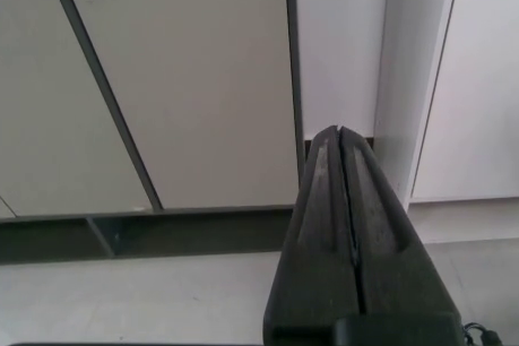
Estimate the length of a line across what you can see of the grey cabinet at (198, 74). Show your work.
Physical span ≈ 18.9 cm
Edges: (108, 80), (289, 69)
Span in pixels = √((289 - 108)² + (80 - 69)²) = 181 px
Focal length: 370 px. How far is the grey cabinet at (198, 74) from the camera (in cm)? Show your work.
Depth = focal length × physical span / span in pixels = 370 × 18.9 / 181 = 38.6 cm
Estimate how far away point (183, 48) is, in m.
0.364
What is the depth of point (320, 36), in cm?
57.4
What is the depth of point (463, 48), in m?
0.366
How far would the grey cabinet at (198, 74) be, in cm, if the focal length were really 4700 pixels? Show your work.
Depth = focal length × physical span / span in pixels = 4700 × 18.9 / 181 = 490.8 cm
